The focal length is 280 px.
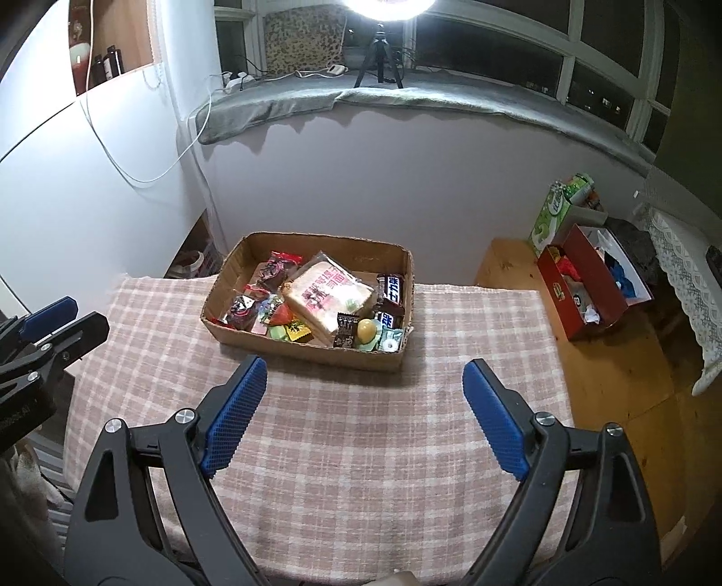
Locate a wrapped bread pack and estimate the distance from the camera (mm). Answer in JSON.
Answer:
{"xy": [329, 295], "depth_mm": 357}

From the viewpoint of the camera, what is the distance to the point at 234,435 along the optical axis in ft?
0.255

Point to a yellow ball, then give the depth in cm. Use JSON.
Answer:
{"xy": [367, 330], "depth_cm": 33.0}

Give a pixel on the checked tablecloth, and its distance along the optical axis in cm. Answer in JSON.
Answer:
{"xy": [361, 428], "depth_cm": 29.0}

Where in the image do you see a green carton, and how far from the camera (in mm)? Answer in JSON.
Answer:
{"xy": [555, 211], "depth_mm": 688}

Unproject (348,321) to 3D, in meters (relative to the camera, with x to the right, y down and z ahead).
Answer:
(-0.017, 0.043, 0.329)

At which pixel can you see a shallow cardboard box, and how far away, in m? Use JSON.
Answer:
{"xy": [315, 352], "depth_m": 0.301}

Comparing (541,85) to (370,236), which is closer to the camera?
(370,236)

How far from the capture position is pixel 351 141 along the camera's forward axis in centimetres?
64.9

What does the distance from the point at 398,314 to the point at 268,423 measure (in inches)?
8.46

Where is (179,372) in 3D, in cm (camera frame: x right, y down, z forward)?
(-26.2, 12.5, 32.2)

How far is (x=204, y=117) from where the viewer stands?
1.835 feet

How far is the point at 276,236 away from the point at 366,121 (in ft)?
1.343

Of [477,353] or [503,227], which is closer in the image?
[477,353]

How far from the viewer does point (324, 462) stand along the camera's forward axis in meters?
0.262

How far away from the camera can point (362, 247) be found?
40.3cm

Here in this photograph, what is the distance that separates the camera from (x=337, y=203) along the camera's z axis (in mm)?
798

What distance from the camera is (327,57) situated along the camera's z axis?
36.38 inches

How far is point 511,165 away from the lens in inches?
25.83

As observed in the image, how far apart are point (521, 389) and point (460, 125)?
0.614m

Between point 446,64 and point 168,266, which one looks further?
point 446,64

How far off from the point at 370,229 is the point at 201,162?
22.71 inches
